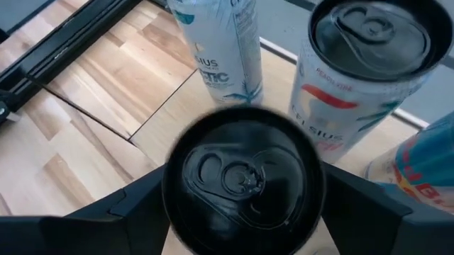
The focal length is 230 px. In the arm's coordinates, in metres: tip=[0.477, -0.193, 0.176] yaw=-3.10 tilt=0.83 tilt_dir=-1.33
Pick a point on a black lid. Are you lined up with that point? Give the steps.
Black lid: at (243, 181)
Going straight down, the gripper lands at: (247, 168)
Offset right in the image ≈ 0.001 m
Offset up in the image ≈ -0.012 m
Image right, in the arm's axes = (cos(yaw), sin(yaw)) = (cos(-3.10), sin(-3.10)) = (-0.999, -0.042)
Image up, in the arm's axes = (-sin(yaw), cos(yaw)) = (0.042, -0.999)
Move = offset right × image right + offset up × image up = 0.001 × (-0.999, -0.042) + (-0.012) × (0.042, -0.999) = (-0.002, 0.012) m
New position = tip + move = (0.477, -0.193) + (-0.002, 0.012) = (0.475, -0.181) m
Distance to move = √((-0.002)² + 0.012²) = 0.012 m
Lined up (within 0.02 m)? 0.012 < 0.02, so yes
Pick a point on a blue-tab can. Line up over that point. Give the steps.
Blue-tab can: at (415, 166)
Going straight down, the gripper lands at: (247, 168)
Offset right in the image ≈ 0.095 m
Offset up in the image ≈ 0.009 m
Image right, in the arm's axes = (cos(yaw), sin(yaw)) = (cos(-3.10), sin(-3.10)) = (-0.999, -0.042)
Image up, in the arm's axes = (-sin(yaw), cos(yaw)) = (0.042, -0.999)
Move = offset right × image right + offset up × image up = 0.095 × (-0.999, -0.042) + 0.009 × (0.042, -0.999) = (-0.095, -0.013) m
New position = tip + move = (0.477, -0.193) + (-0.095, -0.013) = (0.382, -0.206) m
Distance to move = √((-0.095)² + (-0.013)²) = 0.096 m
Lined up to begin with (within 0.02 m)? 0.096 ≥ 0.02, so no
